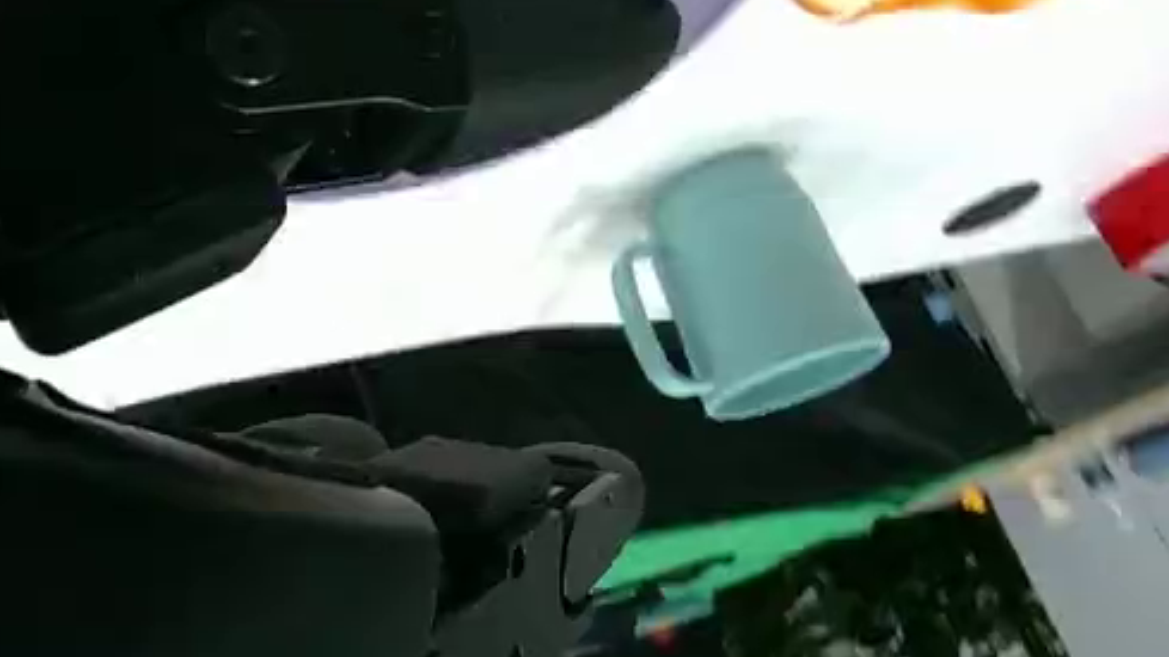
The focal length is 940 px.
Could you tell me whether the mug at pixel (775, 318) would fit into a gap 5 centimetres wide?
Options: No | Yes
No
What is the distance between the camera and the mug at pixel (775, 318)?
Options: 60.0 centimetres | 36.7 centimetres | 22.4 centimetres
36.7 centimetres
